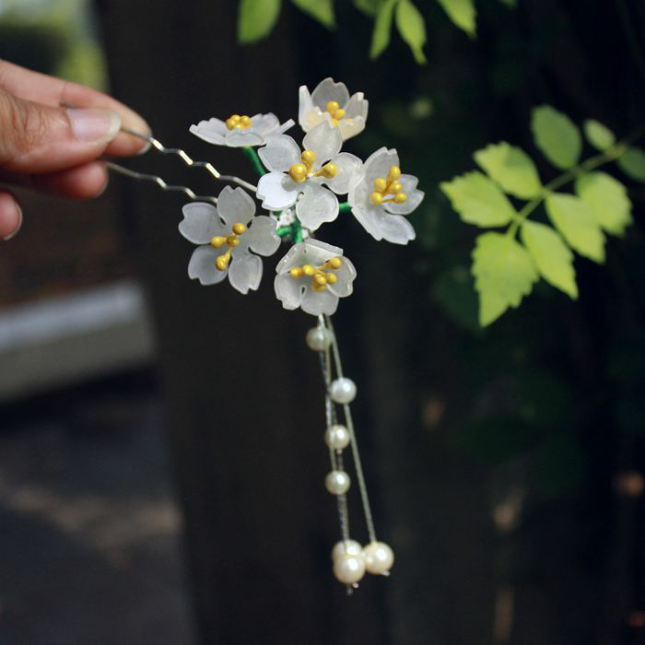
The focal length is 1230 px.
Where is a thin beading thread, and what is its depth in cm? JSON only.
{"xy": [352, 437], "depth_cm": 33.0}
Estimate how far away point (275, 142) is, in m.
0.31
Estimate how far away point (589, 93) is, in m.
0.48
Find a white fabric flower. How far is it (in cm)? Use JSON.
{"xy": [307, 174], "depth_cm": 31.2}
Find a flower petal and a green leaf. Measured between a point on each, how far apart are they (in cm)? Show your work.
Flower petal: at (384, 225), depth ~ 32.3 cm
Green leaf: at (500, 275), depth ~ 35.6 cm
Difference across the image ~ 3.7 cm
Depth difference = 35.6 - 32.3 = 3.3 cm
Straight-line distance = sqrt(difference across the image**2 + depth difference**2) = sqrt(3.7**2 + 3.3**2) = 5.0 cm
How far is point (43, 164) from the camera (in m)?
0.40
